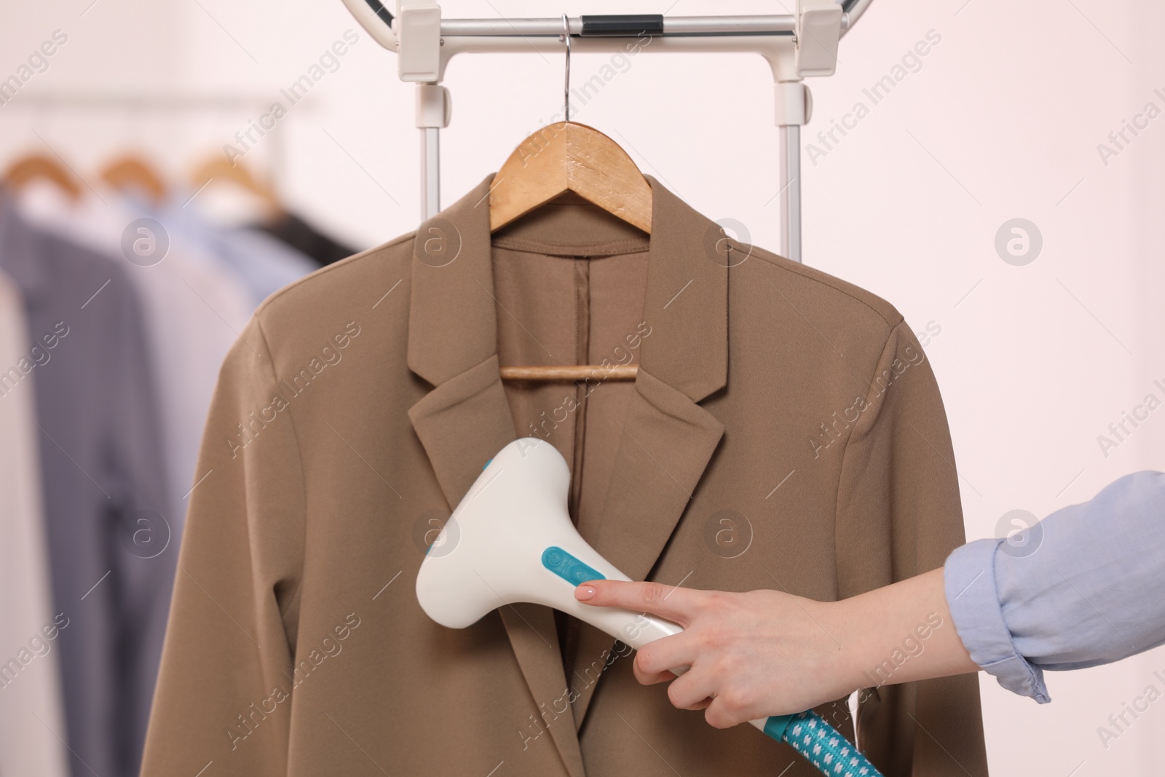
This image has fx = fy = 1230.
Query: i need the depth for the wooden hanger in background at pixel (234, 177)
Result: 128.9 centimetres
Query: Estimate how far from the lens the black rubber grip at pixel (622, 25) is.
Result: 89.8 centimetres
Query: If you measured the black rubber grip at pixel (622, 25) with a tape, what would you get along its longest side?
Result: 5.8 centimetres
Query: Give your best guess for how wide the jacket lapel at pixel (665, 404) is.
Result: 6.7 centimetres
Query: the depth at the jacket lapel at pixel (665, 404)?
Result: 88.3 centimetres
